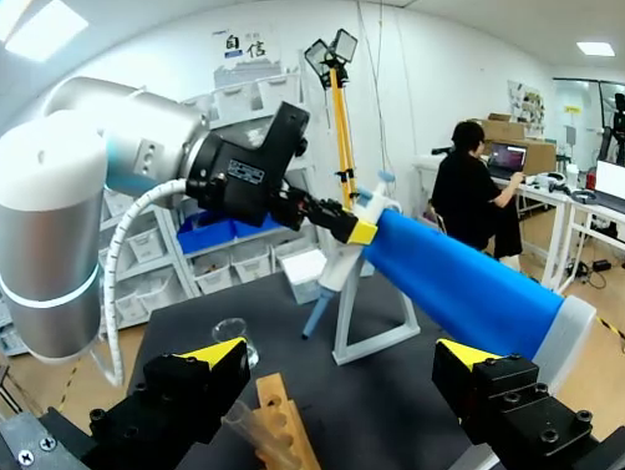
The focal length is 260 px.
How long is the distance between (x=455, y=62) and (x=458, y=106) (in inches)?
23.56

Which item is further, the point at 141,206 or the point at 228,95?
the point at 228,95

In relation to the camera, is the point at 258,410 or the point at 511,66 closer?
the point at 258,410

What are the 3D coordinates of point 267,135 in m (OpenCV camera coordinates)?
(-0.039, -0.083, 0.207)

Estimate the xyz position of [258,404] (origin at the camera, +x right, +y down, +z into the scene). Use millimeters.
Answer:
(-96, 271, 357)

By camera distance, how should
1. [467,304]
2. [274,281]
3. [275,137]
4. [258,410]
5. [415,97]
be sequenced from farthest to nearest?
[415,97]
[274,281]
[258,410]
[275,137]
[467,304]

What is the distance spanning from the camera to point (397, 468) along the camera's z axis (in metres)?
0.214

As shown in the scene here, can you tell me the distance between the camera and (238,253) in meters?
2.148

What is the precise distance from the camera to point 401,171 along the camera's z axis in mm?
2610

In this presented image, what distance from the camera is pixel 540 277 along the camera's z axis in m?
1.463

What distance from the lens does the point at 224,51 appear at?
6.014ft

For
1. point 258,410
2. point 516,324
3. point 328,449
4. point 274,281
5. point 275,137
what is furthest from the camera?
point 274,281

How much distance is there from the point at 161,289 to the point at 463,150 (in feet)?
7.699

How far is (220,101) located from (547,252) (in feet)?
8.995

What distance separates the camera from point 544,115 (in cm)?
294.9

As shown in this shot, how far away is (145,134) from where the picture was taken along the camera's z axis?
0.559 ft

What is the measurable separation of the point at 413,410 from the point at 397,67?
2.917 metres

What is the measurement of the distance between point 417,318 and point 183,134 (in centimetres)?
48.8

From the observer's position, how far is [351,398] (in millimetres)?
339

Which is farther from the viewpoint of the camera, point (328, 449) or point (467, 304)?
point (328, 449)

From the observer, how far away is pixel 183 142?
7.23 inches

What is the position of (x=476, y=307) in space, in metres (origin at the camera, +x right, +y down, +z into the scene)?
(0.111, 0.049, 0.149)

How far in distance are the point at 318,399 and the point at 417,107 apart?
2892 millimetres
